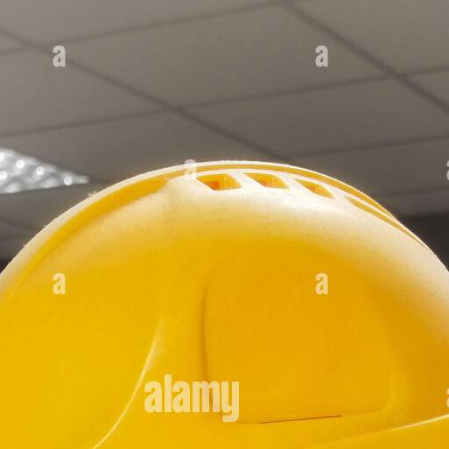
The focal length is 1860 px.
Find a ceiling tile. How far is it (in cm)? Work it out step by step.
Location: (222, 57)
Edge pixels: (74, 59), (373, 66)
Size in pixels = √((373 − 74)² + (66 − 59)²) = 299 px
Physical size ≈ 72.1 cm
Depth = focal length × physical size / size in pixels = 1860 × 72.1 / 299 = 448.5 cm
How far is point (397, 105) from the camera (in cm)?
486.2
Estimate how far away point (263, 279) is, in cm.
234.4
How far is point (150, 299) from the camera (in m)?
2.355
